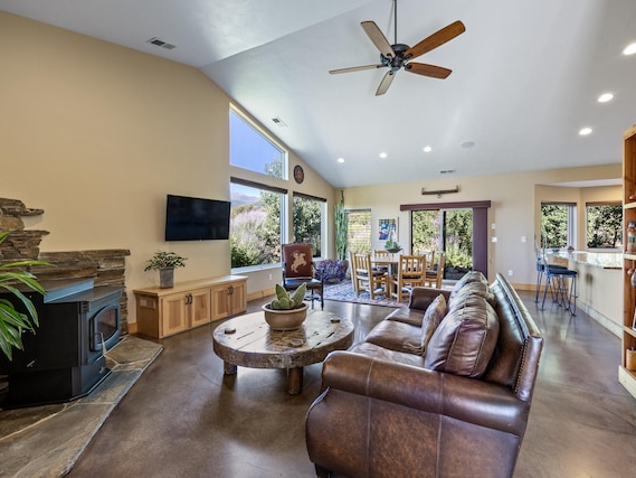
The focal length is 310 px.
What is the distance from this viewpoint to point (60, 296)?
7.68 feet

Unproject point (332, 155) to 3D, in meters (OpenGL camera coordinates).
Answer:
(0.34, 1.92, -7.01)

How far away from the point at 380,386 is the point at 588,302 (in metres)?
5.15

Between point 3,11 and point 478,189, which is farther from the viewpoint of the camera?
point 478,189

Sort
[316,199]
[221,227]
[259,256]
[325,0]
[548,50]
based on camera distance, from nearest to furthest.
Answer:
[325,0] < [548,50] < [221,227] < [259,256] < [316,199]

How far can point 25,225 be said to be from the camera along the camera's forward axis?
311 cm

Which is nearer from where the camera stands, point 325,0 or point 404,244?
point 325,0

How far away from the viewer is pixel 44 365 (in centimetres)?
223

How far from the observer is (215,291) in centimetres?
449

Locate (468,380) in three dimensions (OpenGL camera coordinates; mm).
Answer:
(660, -615, -1319)

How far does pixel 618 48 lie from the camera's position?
3.49 meters

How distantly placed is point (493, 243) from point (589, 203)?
2348 mm

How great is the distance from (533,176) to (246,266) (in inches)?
258

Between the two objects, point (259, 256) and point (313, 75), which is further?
point (259, 256)

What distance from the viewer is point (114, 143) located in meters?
3.78

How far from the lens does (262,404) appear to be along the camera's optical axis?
2.30m

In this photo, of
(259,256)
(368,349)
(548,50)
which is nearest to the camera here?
(368,349)

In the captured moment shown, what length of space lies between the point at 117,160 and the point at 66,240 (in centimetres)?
109

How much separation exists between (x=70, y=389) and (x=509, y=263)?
7794 mm

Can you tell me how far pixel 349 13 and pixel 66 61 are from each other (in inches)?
123

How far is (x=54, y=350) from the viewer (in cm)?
224

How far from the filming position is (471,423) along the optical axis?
1268 millimetres

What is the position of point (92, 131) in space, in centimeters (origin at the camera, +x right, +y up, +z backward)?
(-259, 123, -359)
